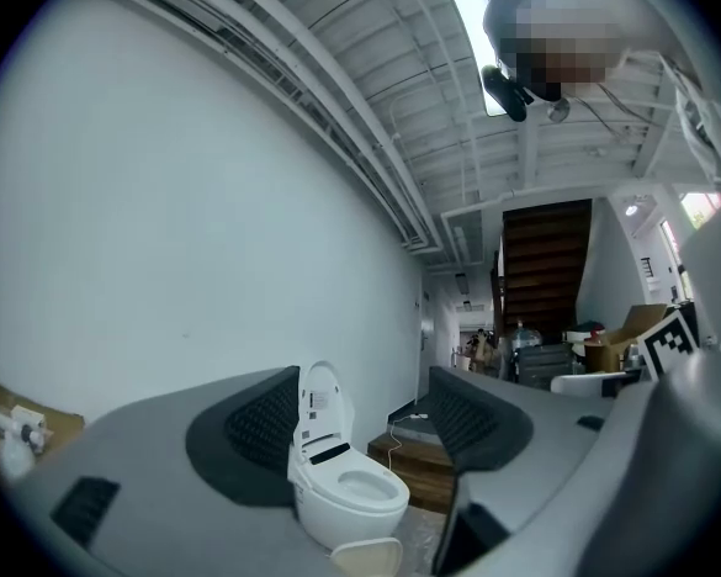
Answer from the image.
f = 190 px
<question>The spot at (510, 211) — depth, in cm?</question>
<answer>167.5</answer>
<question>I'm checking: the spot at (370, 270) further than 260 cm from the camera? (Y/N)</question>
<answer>N.</answer>
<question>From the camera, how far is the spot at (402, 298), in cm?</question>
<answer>226.9</answer>
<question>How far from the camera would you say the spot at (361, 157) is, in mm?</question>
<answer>1372</answer>
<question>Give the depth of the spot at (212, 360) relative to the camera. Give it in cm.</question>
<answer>62.3</answer>
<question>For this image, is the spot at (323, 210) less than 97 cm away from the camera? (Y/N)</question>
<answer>N.</answer>
